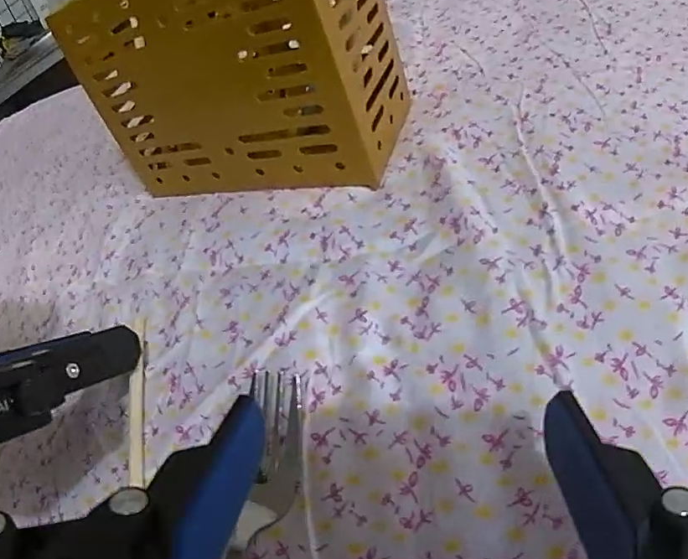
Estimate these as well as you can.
Input: depth of the spot at pixel <613, 344>
Answer in cm. A rough figure will do.
Output: Approx. 15 cm
Input: depth of the spot at pixel <686, 521>
Answer in cm. A rough figure will do.
Output: Approx. 6 cm
Input: depth of the spot at pixel <370, 410>
Answer in cm. A rough figure will do.
Output: Approx. 17 cm
